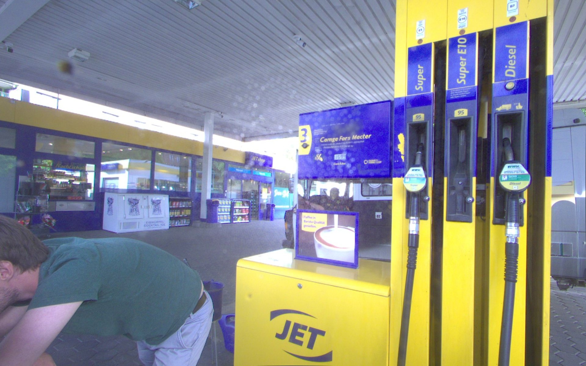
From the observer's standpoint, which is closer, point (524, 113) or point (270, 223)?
point (524, 113)

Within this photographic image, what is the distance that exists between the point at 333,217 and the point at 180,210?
316 inches

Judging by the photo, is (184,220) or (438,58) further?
(184,220)

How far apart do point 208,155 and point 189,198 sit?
190cm

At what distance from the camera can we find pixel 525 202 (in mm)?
1155

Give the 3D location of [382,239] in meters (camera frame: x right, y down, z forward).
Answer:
(1.58, 0.88, 5.34)

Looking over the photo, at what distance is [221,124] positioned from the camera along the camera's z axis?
14.5m

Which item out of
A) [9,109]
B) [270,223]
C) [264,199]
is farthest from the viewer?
[264,199]

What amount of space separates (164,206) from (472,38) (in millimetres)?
11080

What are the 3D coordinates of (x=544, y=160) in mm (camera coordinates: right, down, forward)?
(996, -106, 1191)

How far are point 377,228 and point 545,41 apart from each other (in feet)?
15.0

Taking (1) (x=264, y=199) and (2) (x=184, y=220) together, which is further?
(1) (x=264, y=199)

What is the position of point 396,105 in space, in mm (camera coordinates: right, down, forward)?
(410, -319, 1188)

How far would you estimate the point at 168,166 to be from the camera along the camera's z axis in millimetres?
17495

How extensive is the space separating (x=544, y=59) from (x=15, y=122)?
10867 mm

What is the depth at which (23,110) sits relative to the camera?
8064 millimetres

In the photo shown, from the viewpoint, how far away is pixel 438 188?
1216 mm

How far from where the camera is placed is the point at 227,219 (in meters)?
13.9

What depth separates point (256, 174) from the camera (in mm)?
16357

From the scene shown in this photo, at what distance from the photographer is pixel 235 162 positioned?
14952mm

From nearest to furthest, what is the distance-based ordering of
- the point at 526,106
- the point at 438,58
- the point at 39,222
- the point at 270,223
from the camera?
the point at 526,106, the point at 438,58, the point at 39,222, the point at 270,223

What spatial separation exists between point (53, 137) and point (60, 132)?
4.52 feet

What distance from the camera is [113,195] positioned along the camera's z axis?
9.76m
